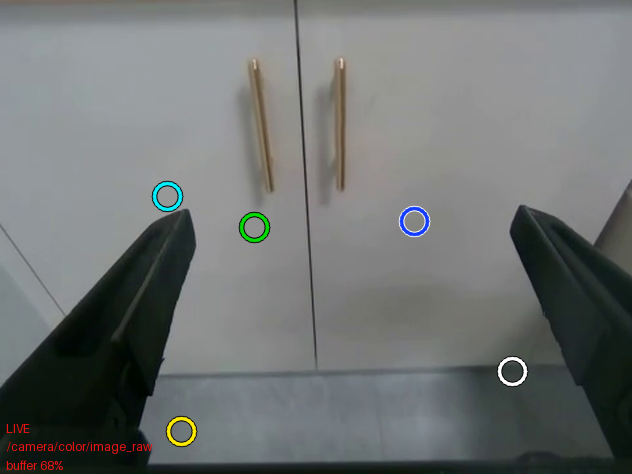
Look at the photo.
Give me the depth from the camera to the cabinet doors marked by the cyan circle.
56.3 cm

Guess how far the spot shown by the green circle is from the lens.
60.0 cm

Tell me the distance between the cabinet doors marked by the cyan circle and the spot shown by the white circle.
72.6 cm

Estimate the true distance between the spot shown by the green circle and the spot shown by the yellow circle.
44.6 cm

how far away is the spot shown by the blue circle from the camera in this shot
59.7 cm

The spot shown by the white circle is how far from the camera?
84.7 cm

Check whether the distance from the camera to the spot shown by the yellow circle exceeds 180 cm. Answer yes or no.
no

